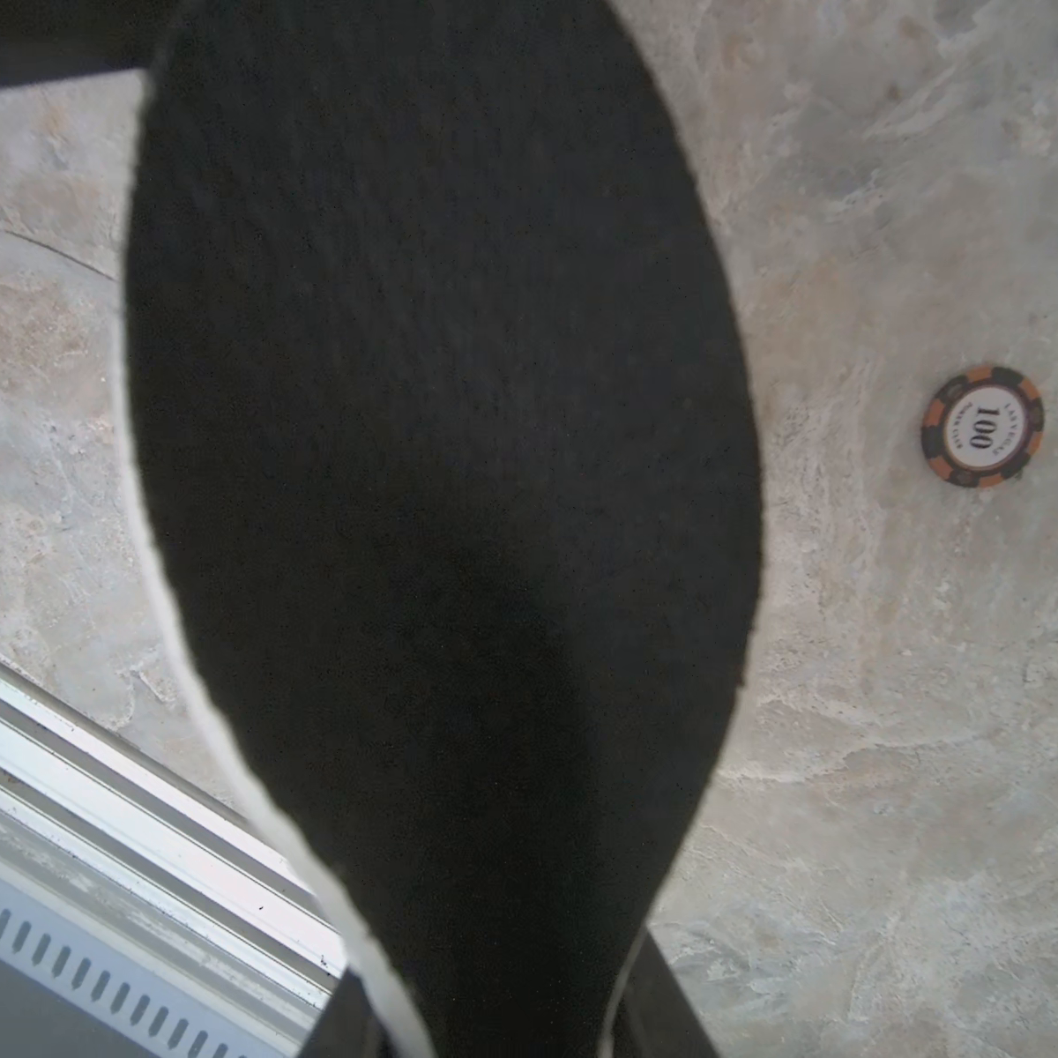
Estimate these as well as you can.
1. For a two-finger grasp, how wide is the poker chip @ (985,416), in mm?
~43 mm
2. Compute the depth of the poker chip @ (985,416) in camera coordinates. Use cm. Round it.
~22 cm
